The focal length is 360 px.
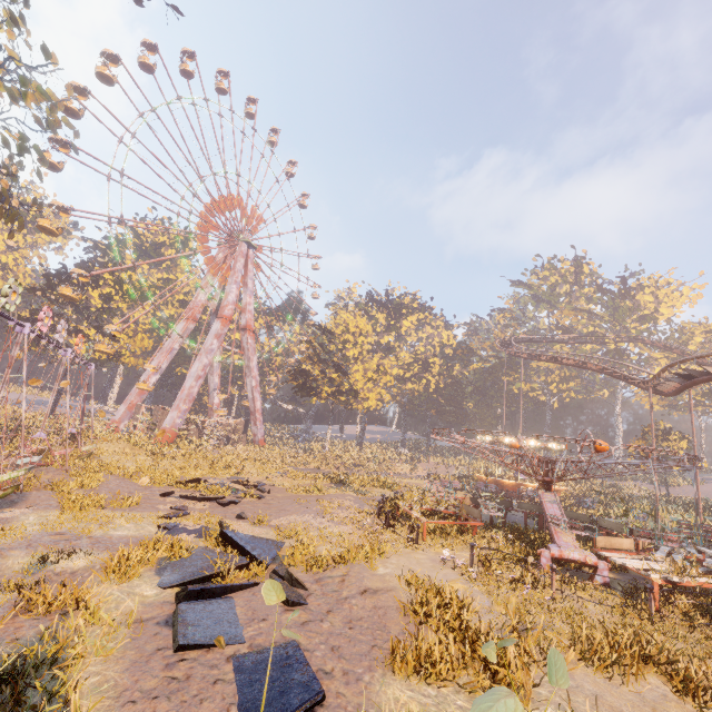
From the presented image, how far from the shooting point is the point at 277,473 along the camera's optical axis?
2583 centimetres

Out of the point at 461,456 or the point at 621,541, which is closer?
the point at 621,541

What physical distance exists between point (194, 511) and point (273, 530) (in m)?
3.95

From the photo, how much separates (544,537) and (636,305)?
207ft

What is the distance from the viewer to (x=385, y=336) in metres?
62.5

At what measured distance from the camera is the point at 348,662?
5.72 m

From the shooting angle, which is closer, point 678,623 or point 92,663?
point 92,663

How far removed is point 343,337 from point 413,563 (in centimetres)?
3694

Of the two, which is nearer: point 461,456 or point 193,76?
point 193,76

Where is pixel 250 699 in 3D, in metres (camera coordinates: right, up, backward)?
(-1.38, -4.50, -4.67)

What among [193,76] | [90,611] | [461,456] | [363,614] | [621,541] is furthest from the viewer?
[461,456]

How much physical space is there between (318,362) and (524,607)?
145 feet

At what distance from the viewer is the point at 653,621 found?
26.3 ft

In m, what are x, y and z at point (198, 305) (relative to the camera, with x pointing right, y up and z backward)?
(-20.46, 6.58, -46.28)

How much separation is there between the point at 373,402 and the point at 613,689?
1667 inches

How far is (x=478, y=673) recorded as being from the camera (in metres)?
5.49

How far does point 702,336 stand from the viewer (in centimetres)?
5612

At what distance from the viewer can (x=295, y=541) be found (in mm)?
10547

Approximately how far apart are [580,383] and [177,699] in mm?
82288

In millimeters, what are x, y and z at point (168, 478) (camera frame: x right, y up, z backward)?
(-9980, -6545, -18953)

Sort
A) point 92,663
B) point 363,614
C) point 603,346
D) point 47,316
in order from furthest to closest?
point 603,346
point 47,316
point 363,614
point 92,663

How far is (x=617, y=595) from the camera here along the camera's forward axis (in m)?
9.06

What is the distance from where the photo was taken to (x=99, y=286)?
1647 inches
